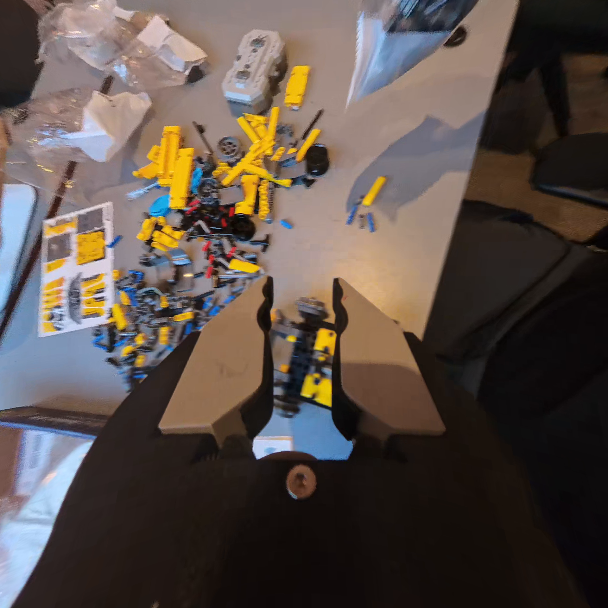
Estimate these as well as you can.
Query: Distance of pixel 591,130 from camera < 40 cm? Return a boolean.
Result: False
